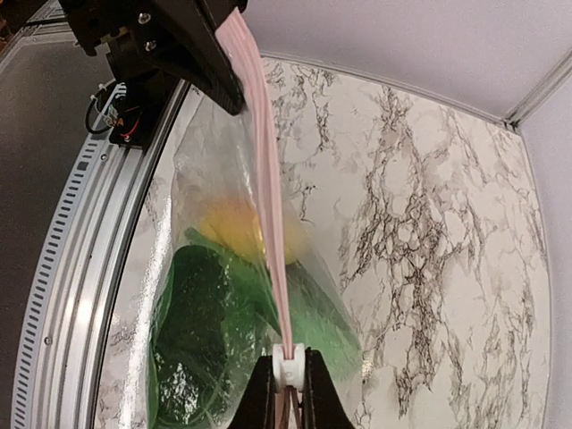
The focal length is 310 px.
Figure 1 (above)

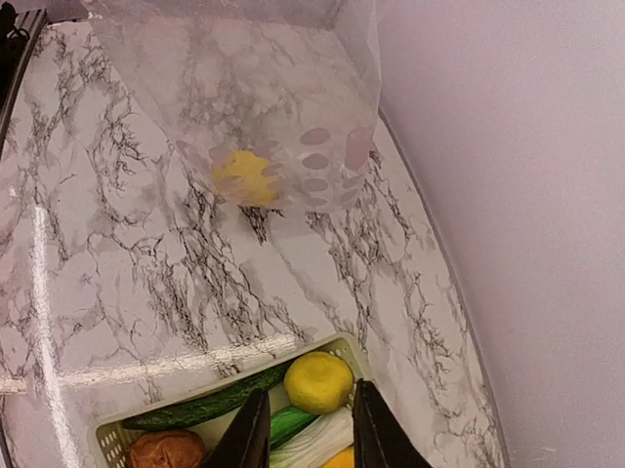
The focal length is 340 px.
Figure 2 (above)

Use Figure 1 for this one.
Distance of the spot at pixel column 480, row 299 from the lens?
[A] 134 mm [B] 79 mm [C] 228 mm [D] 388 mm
[D]
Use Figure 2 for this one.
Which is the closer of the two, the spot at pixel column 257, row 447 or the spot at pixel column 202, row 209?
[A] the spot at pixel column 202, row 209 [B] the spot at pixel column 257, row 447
[B]
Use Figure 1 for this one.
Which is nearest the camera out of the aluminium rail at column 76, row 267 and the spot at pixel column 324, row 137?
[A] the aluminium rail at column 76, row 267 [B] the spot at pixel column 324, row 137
[A]
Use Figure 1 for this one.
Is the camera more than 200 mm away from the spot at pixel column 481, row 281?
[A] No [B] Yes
[B]
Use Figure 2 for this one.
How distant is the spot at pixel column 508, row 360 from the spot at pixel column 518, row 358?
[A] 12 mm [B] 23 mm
[B]
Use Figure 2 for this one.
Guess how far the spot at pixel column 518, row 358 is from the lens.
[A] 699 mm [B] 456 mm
[B]
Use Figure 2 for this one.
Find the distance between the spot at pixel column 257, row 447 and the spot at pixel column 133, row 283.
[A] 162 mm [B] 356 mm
[B]
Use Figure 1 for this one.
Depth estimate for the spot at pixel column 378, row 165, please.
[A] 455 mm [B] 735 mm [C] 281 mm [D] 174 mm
[A]
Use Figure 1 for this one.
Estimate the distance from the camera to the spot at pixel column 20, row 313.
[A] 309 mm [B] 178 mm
[A]
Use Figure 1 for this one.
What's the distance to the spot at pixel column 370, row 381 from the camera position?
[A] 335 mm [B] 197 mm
[A]
